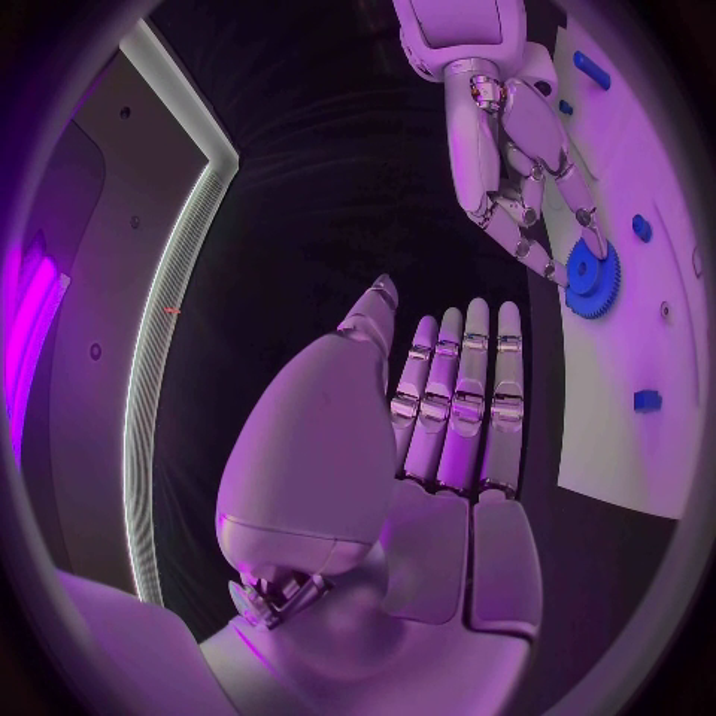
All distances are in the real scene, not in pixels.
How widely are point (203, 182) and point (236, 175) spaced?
0.872 ft

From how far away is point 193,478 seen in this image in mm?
697

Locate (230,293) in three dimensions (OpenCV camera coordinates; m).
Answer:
(-0.600, -0.248, 0.807)

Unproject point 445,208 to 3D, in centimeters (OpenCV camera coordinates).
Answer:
(30.0, -43.5, 61.4)

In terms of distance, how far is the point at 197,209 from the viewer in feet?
2.930

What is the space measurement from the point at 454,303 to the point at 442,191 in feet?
1.234

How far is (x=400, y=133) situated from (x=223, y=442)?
1.354m

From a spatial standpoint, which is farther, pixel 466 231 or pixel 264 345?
pixel 264 345

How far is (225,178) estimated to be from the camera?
3.313ft

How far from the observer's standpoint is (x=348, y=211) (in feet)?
2.364

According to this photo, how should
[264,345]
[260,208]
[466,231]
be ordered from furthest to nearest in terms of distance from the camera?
[260,208], [264,345], [466,231]

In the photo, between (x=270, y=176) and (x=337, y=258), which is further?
(x=270, y=176)

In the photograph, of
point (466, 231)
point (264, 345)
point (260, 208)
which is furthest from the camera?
point (260, 208)

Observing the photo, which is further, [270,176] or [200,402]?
[270,176]

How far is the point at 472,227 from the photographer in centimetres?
57.8

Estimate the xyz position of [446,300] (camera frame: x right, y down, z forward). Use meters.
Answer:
(0.254, -0.142, 0.564)

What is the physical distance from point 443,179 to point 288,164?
84.0 cm

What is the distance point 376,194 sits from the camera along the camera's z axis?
2.298ft

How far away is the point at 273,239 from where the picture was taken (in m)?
0.799

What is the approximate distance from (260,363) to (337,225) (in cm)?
50.7

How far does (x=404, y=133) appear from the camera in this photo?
2.385 ft

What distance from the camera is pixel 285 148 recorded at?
960mm

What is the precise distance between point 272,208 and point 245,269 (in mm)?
290
